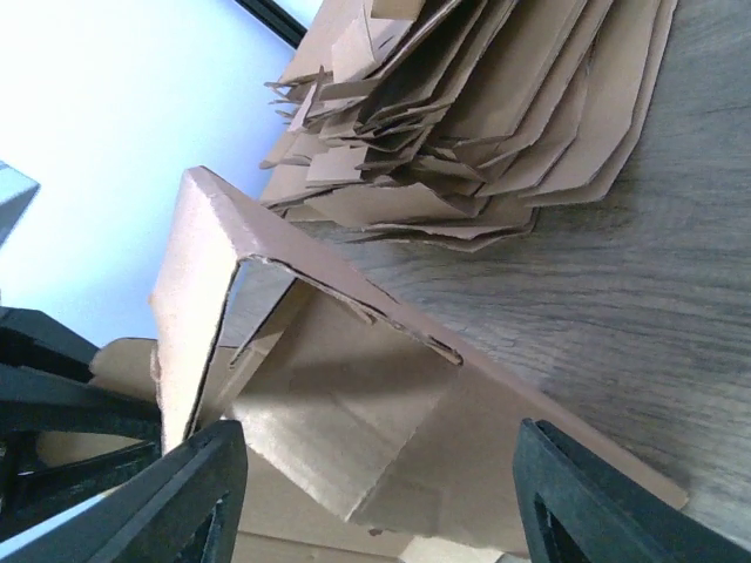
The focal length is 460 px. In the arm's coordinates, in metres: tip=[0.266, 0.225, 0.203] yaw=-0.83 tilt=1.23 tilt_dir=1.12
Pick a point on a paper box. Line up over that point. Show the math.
Paper box: pixel (364, 399)
Spot straight below the gripper: (694, 538)
Gap right in the image ≈ -0.029 m
Gap up in the image ≈ 0.024 m
Image right, in the arm's axes = (cos(yaw), sin(yaw)) = (cos(-0.83), sin(-0.83)) = (0.675, -0.738)
Image up, in the arm's axes = (-sin(yaw), cos(yaw)) = (0.738, 0.675)
Move = gap right × image right + gap up × image up = -0.029 × (0.675, -0.738) + 0.024 × (0.738, 0.675) = (-0.002, 0.038) m
Goal = tip + move = (0.266, 0.225) + (-0.002, 0.038) = (0.264, 0.263) m
Distance to move = √((-0.002)² + 0.038²) = 0.038 m
Lined up before the move (within 0.02 m)? 0.038 ≥ 0.02, so no
